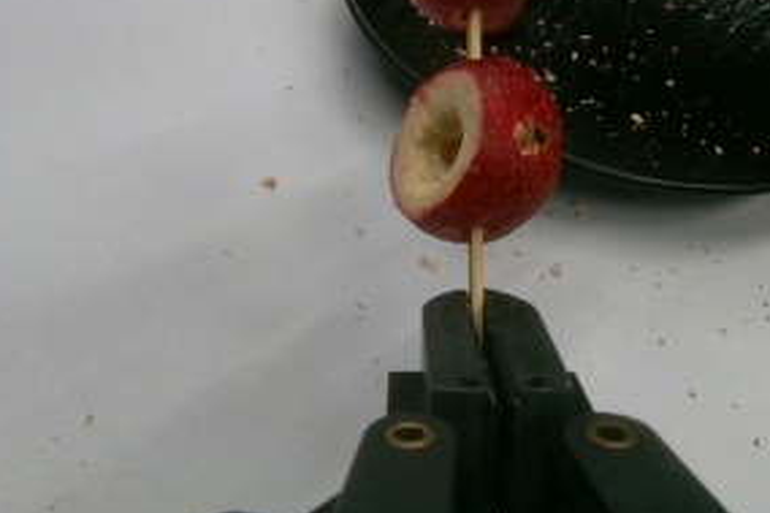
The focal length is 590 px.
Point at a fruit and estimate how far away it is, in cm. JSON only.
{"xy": [473, 172], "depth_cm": 8.1}
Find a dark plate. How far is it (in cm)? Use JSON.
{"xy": [706, 77], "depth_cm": 23.3}
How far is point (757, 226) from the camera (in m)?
0.200
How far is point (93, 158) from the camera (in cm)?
17.4
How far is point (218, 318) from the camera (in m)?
0.149
